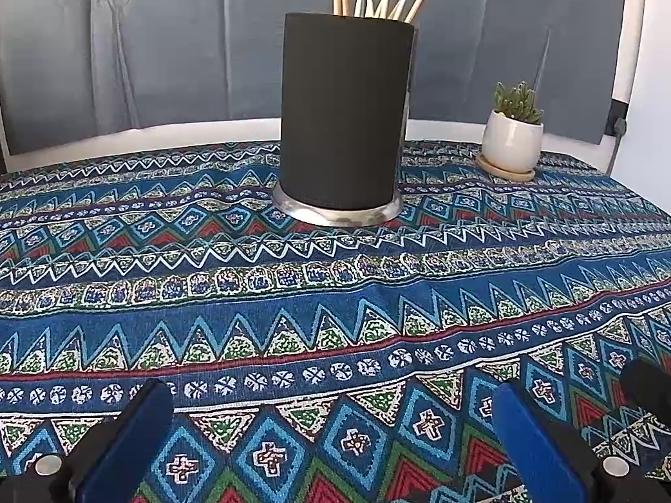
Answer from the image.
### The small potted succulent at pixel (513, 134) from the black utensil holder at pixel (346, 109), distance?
roughly 26.9 cm

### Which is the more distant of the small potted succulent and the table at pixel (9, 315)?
the small potted succulent

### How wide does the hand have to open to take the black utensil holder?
roughly 9.7 cm

